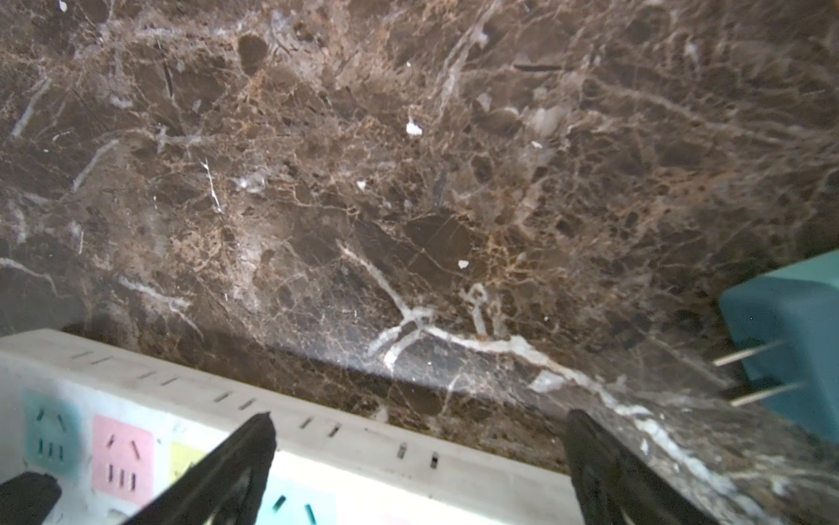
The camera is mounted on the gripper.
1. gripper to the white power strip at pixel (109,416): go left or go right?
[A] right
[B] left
[B] left
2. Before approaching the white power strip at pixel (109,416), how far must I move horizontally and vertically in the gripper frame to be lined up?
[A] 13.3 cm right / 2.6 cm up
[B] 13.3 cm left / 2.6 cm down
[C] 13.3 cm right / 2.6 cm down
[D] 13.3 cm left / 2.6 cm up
[B] 13.3 cm left / 2.6 cm down
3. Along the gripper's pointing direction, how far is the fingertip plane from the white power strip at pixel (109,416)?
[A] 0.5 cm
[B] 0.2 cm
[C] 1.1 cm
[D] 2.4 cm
[D] 2.4 cm
